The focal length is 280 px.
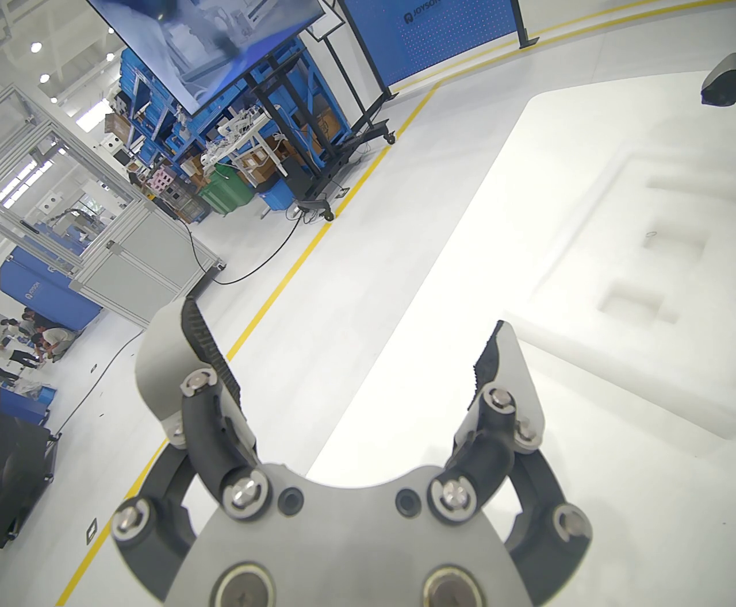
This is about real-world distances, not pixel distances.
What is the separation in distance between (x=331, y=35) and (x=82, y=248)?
3.205m

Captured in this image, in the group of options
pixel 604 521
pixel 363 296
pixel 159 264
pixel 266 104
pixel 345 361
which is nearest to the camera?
pixel 604 521

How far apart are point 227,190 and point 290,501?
464.6 cm

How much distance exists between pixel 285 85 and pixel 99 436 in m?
3.222

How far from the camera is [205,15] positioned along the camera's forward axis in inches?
59.31

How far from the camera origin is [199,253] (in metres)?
2.704

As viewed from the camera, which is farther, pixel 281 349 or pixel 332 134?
pixel 332 134

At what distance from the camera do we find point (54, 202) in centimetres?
376.5

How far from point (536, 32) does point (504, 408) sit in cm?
348.3

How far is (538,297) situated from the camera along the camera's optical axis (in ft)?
0.975

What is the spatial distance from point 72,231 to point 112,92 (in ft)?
10.873

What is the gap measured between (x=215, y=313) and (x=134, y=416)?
3.170ft

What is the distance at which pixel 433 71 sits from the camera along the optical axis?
113.42 inches

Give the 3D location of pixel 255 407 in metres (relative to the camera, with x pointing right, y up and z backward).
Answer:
(-0.498, -0.508, -1.403)

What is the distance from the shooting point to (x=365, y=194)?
7.010 feet

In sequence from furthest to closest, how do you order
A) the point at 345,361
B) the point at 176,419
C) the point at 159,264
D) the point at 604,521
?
the point at 159,264, the point at 345,361, the point at 604,521, the point at 176,419

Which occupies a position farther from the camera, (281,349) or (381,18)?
(381,18)

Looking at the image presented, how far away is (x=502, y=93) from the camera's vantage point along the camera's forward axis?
6.360 feet

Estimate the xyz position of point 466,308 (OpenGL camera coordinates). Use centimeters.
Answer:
(15.0, -0.1, -35.9)

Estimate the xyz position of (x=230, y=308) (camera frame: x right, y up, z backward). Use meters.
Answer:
(-0.972, -0.001, -2.198)

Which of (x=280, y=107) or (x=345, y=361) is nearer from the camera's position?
(x=345, y=361)

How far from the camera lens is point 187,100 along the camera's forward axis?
1576 millimetres

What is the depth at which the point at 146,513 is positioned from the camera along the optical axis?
0.063m
